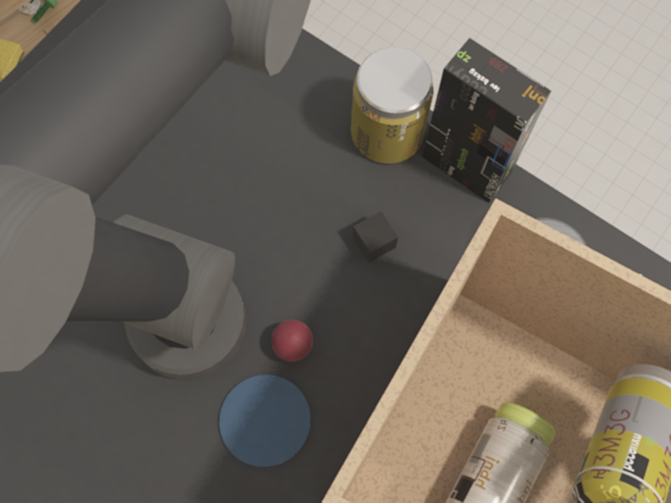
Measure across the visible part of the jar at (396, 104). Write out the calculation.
Real span ≈ 7.4 cm
Edge pixels: (352, 102), (429, 107)
Apparent span = √((429 − 352)² + (107 − 102)²) = 77 px
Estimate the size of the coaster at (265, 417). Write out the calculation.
Real span ≈ 8.6 cm
Edge pixels: (265, 375), (265, 466)
Apparent span = 466 − 375 = 91 px
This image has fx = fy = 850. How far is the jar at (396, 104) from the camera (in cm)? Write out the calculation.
Depth = focal length × real span ÷ apparent span = 850 × 7.4 ÷ 77 = 81.7 cm
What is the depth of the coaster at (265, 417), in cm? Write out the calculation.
Depth = focal length × real span ÷ apparent span = 850 × 8.6 ÷ 91 = 80.3 cm
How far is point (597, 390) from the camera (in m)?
0.822
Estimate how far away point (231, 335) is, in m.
0.804
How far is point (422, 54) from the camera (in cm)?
198.1
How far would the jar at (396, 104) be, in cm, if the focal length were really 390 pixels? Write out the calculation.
Depth = focal length × real span ÷ apparent span = 390 × 7.4 ÷ 77 = 37.5 cm
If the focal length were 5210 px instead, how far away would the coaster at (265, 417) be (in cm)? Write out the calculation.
Depth = focal length × real span ÷ apparent span = 5210 × 8.6 ÷ 91 = 492.4 cm
